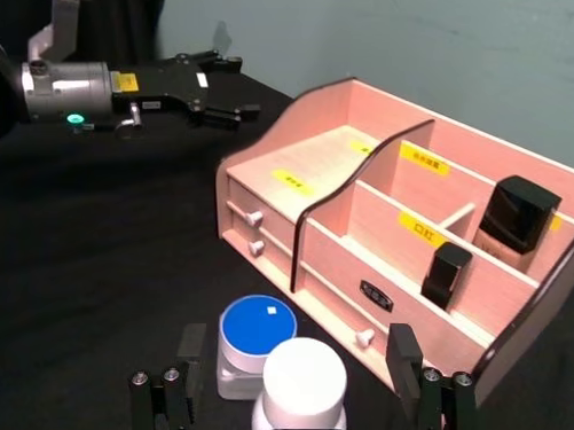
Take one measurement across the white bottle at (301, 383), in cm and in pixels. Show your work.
Physical span ≈ 3.4 cm
Endpoints: (264, 383), (346, 383)
Span in pixels = 346 - 264 = 82 px
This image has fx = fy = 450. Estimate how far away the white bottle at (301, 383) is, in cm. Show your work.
Distance from the camera = focal length × physical span / span in pixels = 450 × 3.4 / 82 = 18.7 cm
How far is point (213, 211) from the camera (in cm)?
51.4
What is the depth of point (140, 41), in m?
1.044
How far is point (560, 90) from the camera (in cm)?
46.9
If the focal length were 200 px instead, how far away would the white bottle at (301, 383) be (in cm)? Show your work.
Distance from the camera = focal length × physical span / span in pixels = 200 × 3.4 / 82 = 8.3 cm
